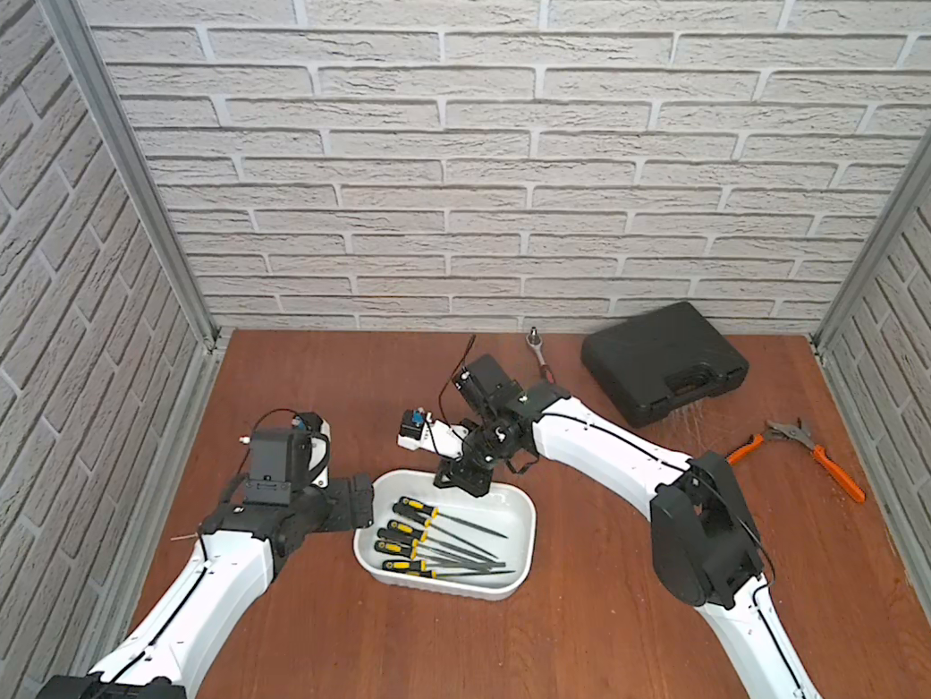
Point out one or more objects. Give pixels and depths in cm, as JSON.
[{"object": "black plastic tool case", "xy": [651, 366], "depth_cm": 113.9}]
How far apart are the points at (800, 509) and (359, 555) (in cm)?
67.5
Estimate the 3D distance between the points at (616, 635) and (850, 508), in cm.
43.6
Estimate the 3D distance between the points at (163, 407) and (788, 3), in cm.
111.6
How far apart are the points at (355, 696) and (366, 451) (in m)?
0.375
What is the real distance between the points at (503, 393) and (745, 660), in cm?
39.5
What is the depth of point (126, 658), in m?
0.455
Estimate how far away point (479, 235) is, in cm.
111.1
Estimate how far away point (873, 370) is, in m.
1.120
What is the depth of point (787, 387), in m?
1.165
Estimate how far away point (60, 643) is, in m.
0.851
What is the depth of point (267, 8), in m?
0.831
